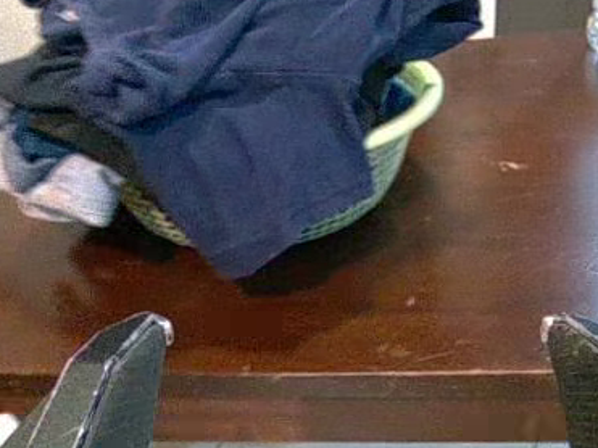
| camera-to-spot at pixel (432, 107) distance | 41.0 centimeters. |
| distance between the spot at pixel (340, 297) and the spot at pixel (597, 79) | 42.9 centimeters. |
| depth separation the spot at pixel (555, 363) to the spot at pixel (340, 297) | 29.6 centimeters. |
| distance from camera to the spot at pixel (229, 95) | 36.1 centimeters. |
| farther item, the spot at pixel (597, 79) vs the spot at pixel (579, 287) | The spot at pixel (597, 79). |
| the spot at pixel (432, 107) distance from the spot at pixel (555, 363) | 32.0 centimeters. |
